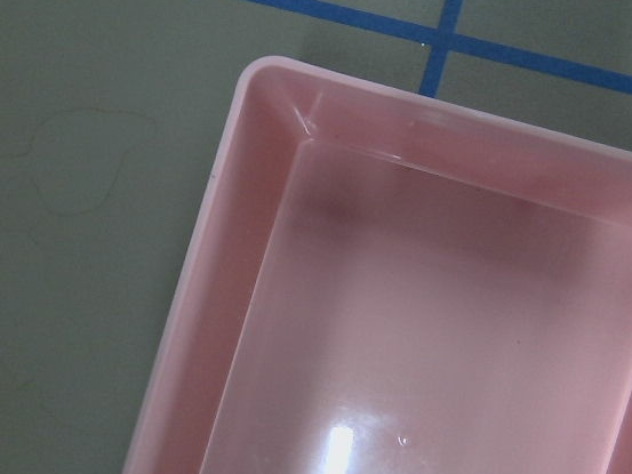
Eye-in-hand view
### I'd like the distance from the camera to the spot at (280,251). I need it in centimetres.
32 cm or so.

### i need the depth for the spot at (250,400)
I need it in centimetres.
Maybe 32 cm.

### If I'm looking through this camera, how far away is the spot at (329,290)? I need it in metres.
Around 0.31 m.

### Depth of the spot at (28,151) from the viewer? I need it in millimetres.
About 337 mm.

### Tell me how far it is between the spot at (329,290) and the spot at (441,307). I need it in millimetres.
Looks like 66 mm.

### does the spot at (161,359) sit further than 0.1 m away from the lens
yes

